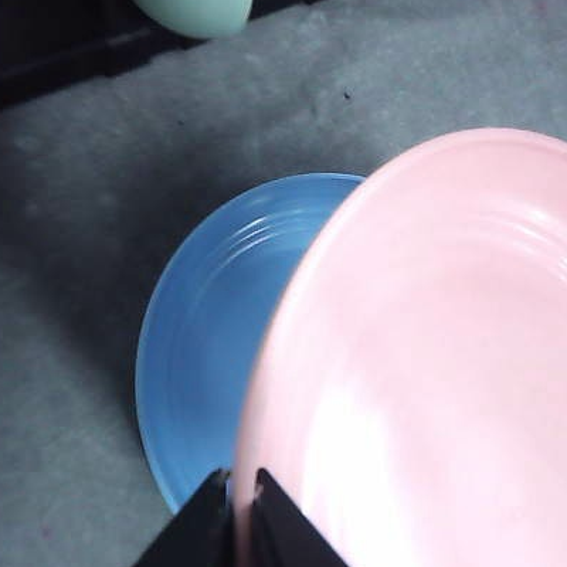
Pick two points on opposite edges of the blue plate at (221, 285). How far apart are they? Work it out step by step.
Real size ~ 13.9 cm
Edge pixels: (151, 466), (283, 179)
Size in pixels = sqrt((283 - 151)**2 + (466 - 179)**2) = 316 px
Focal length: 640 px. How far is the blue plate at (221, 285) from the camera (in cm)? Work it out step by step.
Distance from the camera = focal length * real size / size in pixels = 640 * 13.9 / 316 = 28.2 cm
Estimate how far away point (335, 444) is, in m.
0.165
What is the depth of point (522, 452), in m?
0.202
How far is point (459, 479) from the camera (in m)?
0.187
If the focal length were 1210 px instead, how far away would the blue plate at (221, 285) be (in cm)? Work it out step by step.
Distance from the camera = focal length * real size / size in pixels = 1210 * 13.9 / 316 = 53.2 cm
